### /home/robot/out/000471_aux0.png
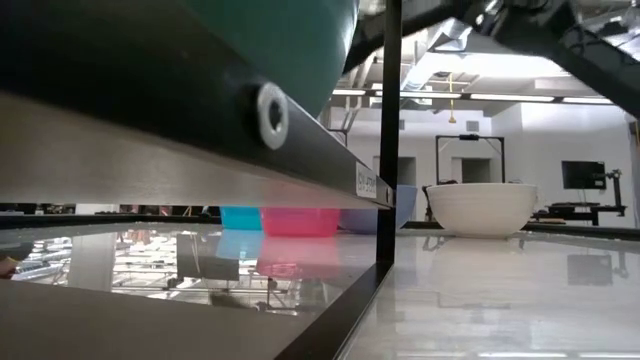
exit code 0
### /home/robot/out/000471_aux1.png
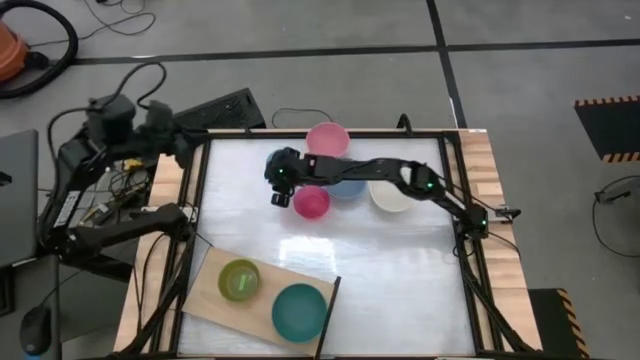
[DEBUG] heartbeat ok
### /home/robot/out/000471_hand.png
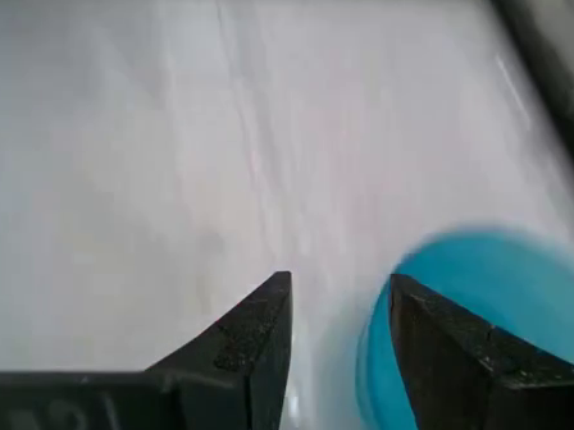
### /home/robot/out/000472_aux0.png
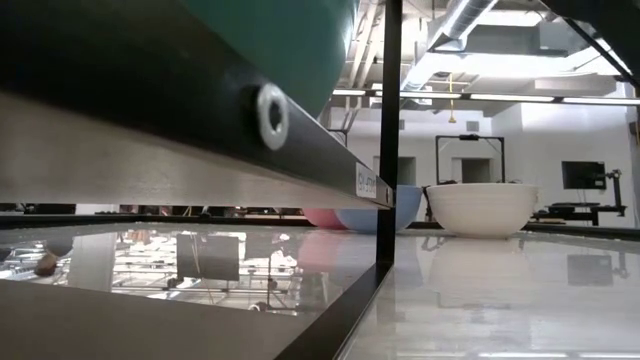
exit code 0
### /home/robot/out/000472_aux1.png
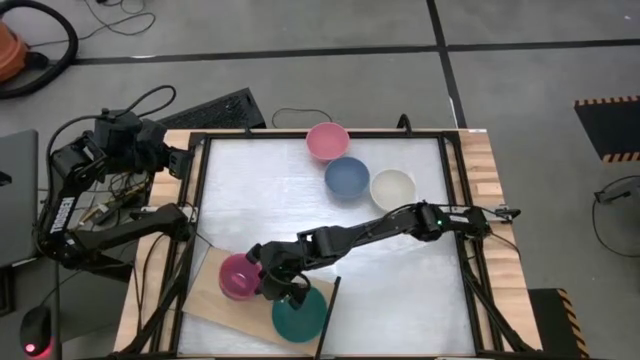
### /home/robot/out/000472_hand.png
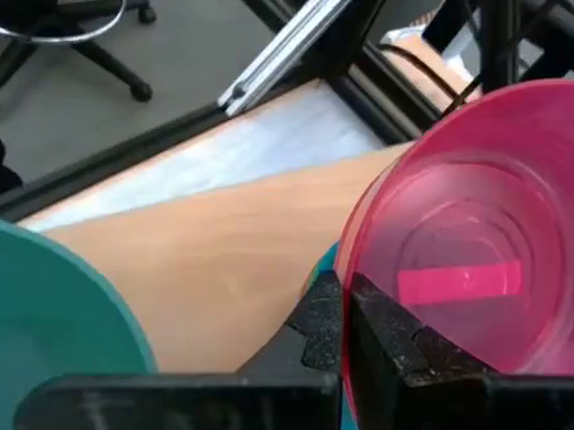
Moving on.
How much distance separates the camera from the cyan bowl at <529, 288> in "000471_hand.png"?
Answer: Roughly 21.7 cm
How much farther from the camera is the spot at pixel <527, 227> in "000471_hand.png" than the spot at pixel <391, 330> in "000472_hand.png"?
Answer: 17.4 cm
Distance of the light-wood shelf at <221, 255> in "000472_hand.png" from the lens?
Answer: Roughly 25.4 cm
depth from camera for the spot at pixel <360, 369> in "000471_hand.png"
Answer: Roughly 19.1 cm
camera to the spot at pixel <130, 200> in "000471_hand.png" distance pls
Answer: Roughly 20.8 cm
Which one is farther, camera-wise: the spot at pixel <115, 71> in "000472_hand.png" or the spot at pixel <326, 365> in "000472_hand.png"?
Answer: The spot at pixel <115, 71> in "000472_hand.png"
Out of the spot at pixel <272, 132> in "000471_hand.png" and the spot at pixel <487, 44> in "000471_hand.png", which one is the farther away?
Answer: The spot at pixel <487, 44> in "000471_hand.png"
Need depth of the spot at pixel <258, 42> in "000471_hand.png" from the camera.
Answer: Roughly 27.1 cm
